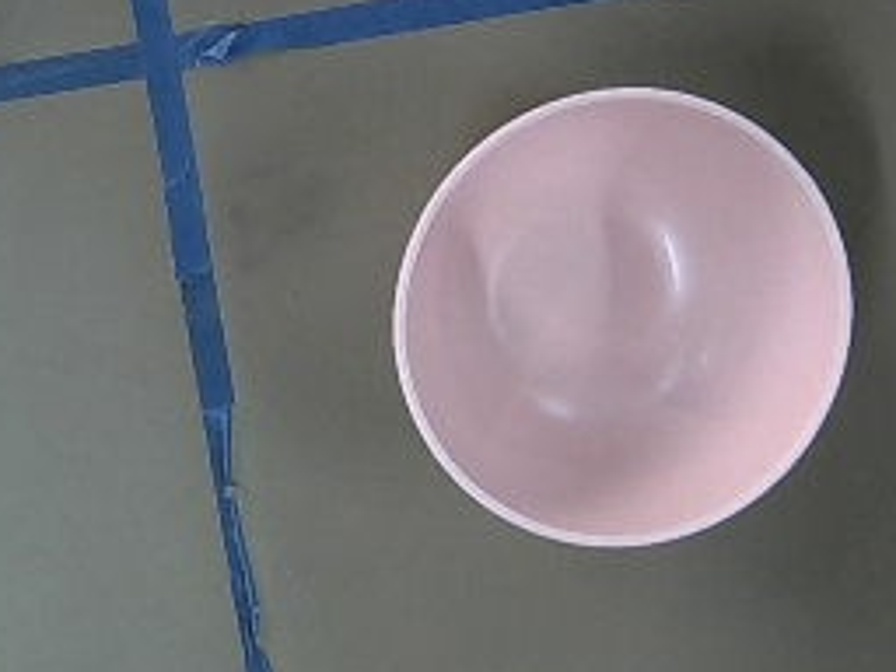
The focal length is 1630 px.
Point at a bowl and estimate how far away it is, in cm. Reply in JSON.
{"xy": [617, 330], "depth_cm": 46.8}
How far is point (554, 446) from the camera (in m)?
0.457
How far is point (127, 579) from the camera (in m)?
0.469
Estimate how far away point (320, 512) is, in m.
0.472
